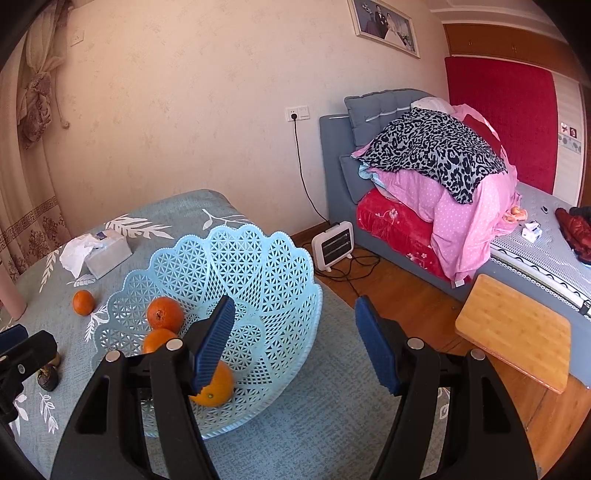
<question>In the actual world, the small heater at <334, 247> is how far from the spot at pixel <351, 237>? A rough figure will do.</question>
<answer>15 centimeters</answer>
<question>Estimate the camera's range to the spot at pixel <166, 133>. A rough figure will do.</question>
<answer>96 centimeters</answer>
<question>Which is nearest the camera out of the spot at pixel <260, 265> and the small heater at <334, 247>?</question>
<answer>the spot at pixel <260, 265></answer>
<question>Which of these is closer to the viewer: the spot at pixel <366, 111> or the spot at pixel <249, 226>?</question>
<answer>the spot at pixel <249, 226></answer>
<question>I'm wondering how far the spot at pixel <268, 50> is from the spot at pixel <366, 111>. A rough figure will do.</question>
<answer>74 centimeters</answer>
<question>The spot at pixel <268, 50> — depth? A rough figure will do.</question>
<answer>102 centimeters</answer>
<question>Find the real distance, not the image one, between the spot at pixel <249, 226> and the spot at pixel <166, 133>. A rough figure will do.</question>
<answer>110 centimeters</answer>
